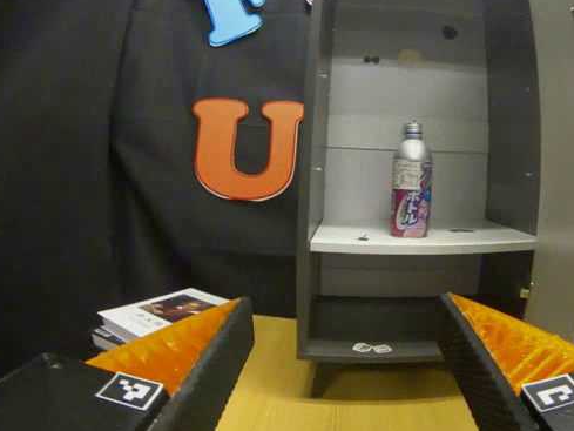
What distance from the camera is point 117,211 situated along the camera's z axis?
1.06 metres

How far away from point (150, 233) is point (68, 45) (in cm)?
63.8

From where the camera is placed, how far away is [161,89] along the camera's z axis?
98.9 centimetres

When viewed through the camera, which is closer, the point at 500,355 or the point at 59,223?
the point at 500,355

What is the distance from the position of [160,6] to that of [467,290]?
1247mm

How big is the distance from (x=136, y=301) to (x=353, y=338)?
77.0 centimetres

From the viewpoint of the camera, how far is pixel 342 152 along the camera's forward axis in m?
0.79

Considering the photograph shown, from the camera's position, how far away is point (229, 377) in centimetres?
12.9

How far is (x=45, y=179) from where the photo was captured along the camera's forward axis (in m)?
0.77

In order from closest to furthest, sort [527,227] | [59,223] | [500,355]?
[500,355] → [527,227] → [59,223]

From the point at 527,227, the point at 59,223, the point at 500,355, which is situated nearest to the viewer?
the point at 500,355

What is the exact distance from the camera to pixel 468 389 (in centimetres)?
10.7

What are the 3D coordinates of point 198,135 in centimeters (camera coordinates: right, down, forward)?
(-25.5, -24.5, 102.4)

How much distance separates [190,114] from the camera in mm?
1025

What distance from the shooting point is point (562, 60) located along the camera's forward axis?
364mm

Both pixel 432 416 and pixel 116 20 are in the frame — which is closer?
pixel 432 416

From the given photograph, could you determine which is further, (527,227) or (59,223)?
(59,223)

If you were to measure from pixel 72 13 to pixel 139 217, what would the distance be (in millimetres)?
670

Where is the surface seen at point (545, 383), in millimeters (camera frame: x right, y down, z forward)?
(61, 55, 72)

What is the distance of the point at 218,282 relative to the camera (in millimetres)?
1098

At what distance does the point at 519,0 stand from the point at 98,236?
3.878ft

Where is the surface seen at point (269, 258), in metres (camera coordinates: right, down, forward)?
(-0.052, 0.141, 1.059)

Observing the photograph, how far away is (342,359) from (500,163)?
51.6 cm
